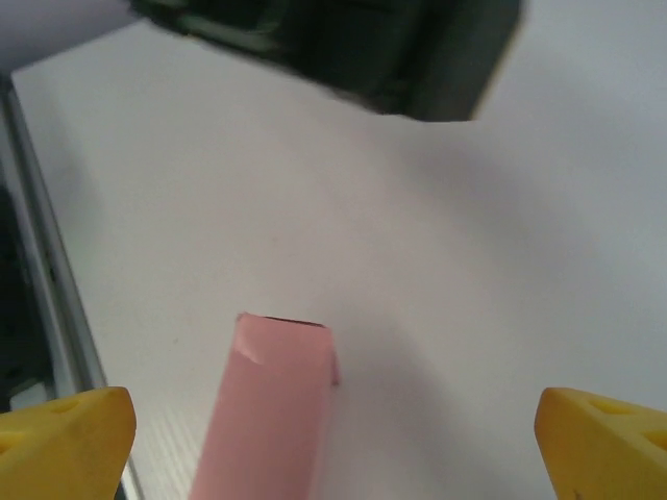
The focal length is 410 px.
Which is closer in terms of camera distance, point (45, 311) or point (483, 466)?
point (483, 466)

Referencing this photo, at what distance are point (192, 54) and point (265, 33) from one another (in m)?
0.405

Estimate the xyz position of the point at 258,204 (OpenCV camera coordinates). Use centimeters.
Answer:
(-6.2, -3.6, 32.9)

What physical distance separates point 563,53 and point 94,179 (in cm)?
45.7

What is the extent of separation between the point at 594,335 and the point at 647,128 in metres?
0.203

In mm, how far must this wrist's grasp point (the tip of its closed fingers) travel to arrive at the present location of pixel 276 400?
74

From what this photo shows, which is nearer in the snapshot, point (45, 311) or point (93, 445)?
point (93, 445)

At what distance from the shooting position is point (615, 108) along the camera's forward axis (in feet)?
1.160

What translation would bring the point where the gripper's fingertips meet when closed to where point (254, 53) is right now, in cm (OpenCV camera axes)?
(-2.1, -8.5, 0.8)

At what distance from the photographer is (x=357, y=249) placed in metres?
0.303

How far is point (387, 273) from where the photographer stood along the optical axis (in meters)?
0.292

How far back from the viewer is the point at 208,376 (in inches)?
10.33

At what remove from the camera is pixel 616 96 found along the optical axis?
0.361 metres

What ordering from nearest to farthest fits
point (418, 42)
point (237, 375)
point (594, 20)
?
point (418, 42) → point (237, 375) → point (594, 20)

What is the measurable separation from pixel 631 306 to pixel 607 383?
5.8 cm

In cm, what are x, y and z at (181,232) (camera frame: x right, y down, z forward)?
(-12.1, -1.3, 32.0)

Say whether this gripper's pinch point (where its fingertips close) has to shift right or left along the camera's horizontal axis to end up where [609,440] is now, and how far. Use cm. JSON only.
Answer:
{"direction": "right", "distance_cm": 4.7}

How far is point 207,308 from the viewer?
0.939 ft

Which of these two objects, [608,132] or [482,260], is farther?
[608,132]

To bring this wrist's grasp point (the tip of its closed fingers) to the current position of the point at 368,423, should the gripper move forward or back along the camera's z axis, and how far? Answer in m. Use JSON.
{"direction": "forward", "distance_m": 0.148}

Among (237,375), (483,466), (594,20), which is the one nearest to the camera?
(237,375)

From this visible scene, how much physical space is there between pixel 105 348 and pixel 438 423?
0.737ft

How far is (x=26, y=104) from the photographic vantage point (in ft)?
1.376

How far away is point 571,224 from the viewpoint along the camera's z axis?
0.984ft

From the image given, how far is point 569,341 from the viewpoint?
0.258 metres

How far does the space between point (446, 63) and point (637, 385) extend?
0.788 feet

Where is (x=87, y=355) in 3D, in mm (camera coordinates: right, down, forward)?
(-173, 74, 280)
